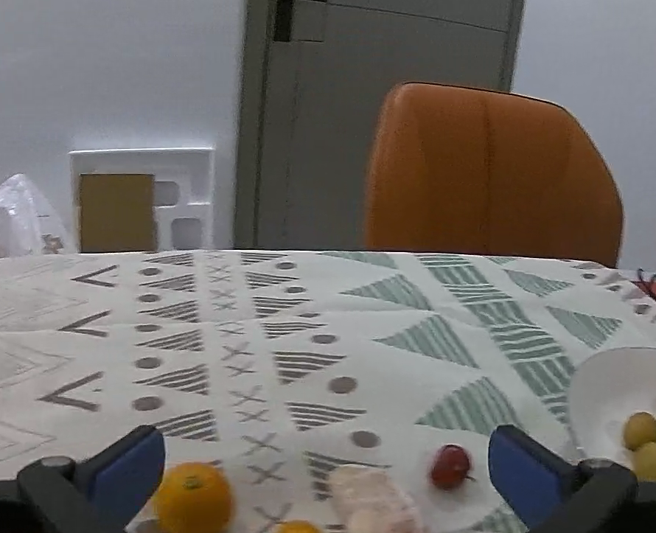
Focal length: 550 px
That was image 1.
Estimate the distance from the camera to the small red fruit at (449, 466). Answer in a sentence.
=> The camera is separated from the small red fruit at (449, 466) by 10.8 in.
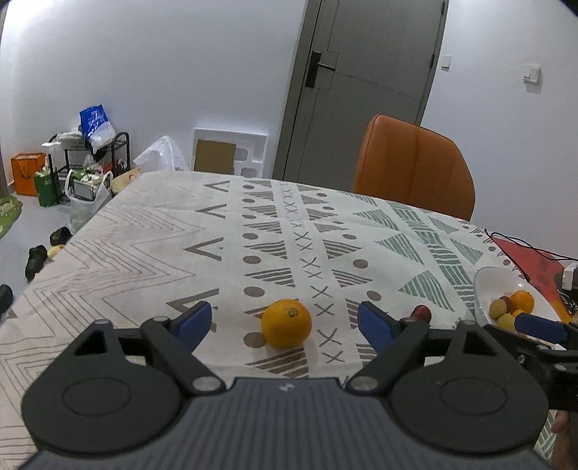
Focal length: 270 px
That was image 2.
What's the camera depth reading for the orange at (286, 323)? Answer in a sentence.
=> In this image, the depth of the orange at (286, 323) is roughly 7.4 in.
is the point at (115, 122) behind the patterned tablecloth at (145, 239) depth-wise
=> Yes
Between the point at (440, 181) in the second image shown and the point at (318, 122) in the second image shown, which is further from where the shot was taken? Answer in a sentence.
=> Of the point at (318, 122) in the second image shown and the point at (440, 181) in the second image shown, the one sitting further away is the point at (318, 122) in the second image shown.
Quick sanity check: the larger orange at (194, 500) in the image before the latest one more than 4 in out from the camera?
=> Yes
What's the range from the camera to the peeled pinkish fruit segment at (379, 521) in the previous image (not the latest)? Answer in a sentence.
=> The peeled pinkish fruit segment at (379, 521) in the previous image (not the latest) is at a depth of 9.5 in.
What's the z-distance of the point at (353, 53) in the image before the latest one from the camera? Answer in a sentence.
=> From the lens, the point at (353, 53) in the image before the latest one is about 63.1 in away.
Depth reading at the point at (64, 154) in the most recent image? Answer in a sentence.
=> The point at (64, 154) in the most recent image is at a depth of 54.3 in.
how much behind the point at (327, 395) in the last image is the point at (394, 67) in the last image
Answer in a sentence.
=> The additional distance from the camera to the point at (394, 67) in the last image, beyond the point at (327, 395) in the last image, is 49.2 in.
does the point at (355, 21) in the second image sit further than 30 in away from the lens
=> Yes
